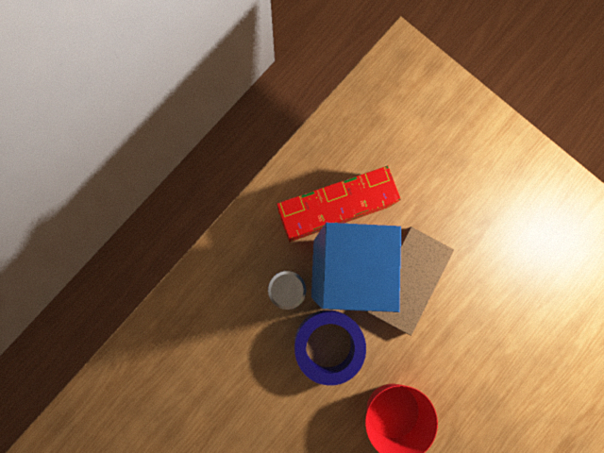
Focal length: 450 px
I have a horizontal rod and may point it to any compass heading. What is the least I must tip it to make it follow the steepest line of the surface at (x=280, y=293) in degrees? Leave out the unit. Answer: 0
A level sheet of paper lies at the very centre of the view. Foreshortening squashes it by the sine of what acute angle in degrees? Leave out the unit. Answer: 84
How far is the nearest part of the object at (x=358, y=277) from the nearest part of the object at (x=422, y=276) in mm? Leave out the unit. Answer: 11
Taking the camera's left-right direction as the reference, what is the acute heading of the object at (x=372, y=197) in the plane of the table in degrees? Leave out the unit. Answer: 19
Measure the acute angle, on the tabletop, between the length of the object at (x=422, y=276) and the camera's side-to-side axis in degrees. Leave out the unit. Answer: 62
